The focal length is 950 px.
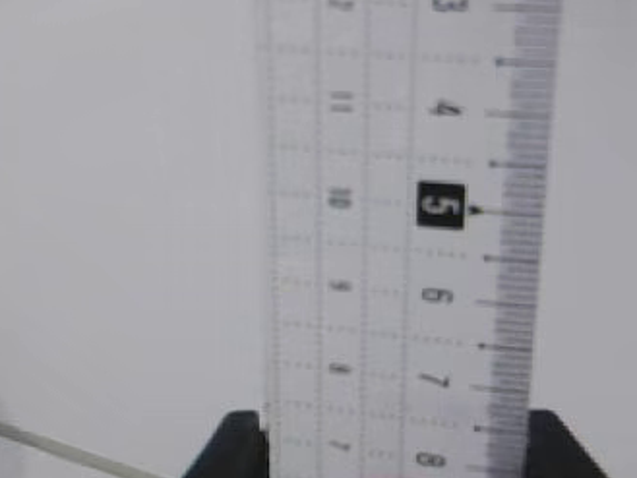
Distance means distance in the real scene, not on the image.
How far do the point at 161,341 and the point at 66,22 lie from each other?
1.130ft

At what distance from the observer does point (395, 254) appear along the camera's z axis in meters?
0.10

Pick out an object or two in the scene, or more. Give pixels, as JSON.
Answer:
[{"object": "clear ruler", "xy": [401, 239]}]

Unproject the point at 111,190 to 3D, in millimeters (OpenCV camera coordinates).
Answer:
(-97, -23, 458)

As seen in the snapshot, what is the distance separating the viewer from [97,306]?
382 millimetres

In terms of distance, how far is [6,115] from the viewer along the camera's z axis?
0.53m

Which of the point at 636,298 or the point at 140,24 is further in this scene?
the point at 140,24

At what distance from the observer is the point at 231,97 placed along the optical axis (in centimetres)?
54.3

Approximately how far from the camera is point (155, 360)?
1.164 ft

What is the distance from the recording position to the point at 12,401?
33.9cm

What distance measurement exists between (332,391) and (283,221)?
2.1 cm

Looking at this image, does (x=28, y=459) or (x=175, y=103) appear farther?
(x=175, y=103)

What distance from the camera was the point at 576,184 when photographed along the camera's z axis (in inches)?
18.12

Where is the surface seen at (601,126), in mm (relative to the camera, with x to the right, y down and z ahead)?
(155, -62, 512)

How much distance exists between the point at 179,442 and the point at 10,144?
23.8 cm

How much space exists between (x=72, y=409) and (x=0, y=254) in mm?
107

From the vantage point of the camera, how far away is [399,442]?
0.364 ft

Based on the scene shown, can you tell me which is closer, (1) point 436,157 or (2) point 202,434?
(1) point 436,157
